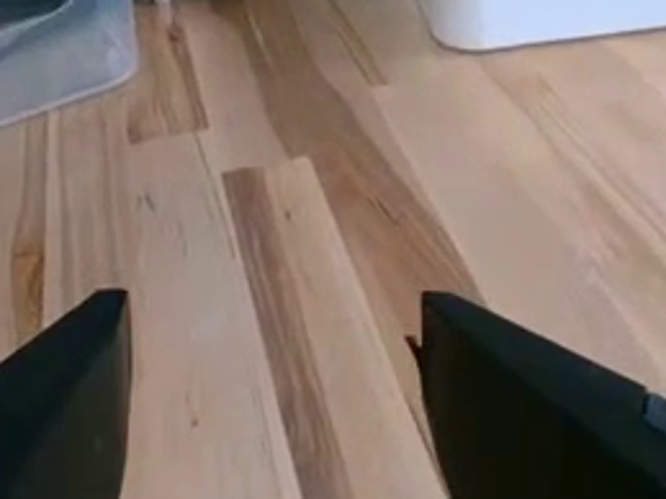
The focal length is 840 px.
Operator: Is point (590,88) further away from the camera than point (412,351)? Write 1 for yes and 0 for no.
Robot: 1
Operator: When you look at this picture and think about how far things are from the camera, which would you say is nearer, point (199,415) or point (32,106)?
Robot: Of point (32,106) and point (199,415), the one nearer the lens is point (199,415).
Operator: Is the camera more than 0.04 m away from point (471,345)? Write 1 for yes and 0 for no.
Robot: 1
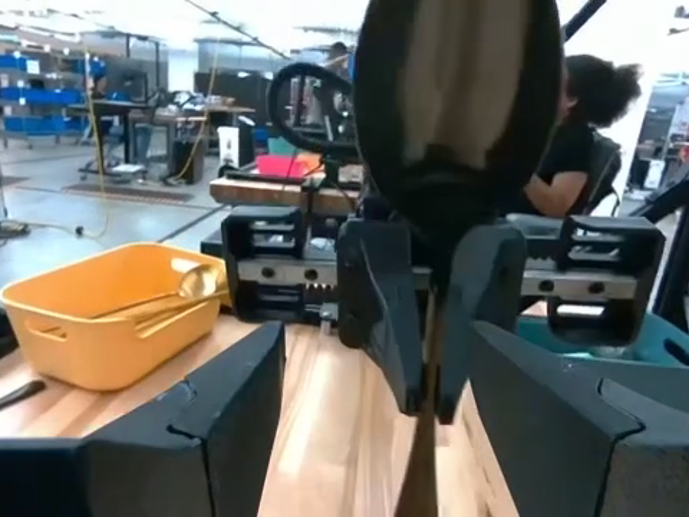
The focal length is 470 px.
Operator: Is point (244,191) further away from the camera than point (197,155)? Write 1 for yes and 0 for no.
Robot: 0
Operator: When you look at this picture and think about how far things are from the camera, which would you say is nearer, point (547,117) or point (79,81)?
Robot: Of point (79,81) and point (547,117), the one nearer the lens is point (547,117).
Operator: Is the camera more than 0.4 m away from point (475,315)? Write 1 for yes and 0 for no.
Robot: 0
